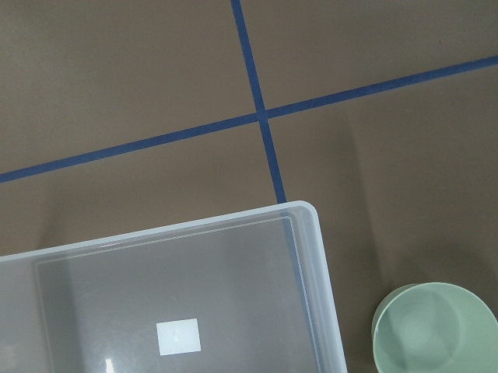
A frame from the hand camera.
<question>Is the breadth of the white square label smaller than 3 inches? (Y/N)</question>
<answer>Y</answer>
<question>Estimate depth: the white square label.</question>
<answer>about 15.3 inches</answer>
